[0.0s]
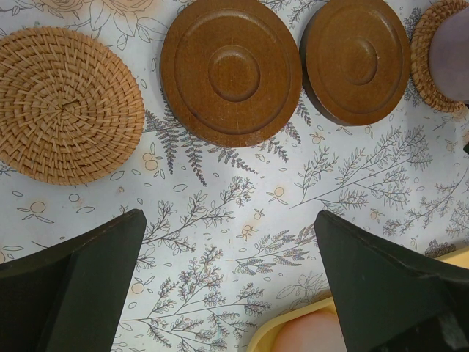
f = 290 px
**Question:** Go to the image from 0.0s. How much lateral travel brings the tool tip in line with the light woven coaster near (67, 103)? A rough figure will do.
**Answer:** left by 10 cm

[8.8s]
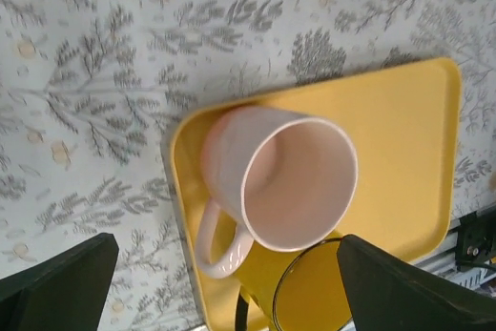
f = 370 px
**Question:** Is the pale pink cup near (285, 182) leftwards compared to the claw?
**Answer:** no

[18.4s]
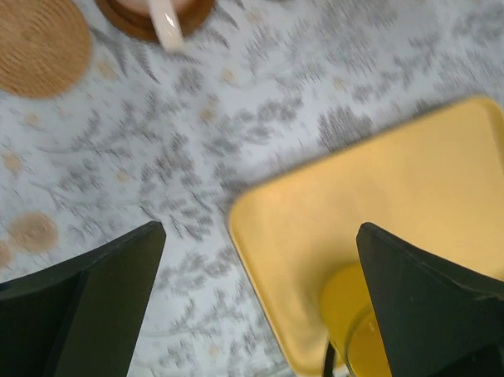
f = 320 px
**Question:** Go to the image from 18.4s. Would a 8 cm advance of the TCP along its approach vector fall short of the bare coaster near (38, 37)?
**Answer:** yes

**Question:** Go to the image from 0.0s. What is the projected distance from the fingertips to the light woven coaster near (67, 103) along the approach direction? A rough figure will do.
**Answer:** 7 cm

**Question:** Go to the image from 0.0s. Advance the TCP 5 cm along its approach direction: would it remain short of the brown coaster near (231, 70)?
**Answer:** yes

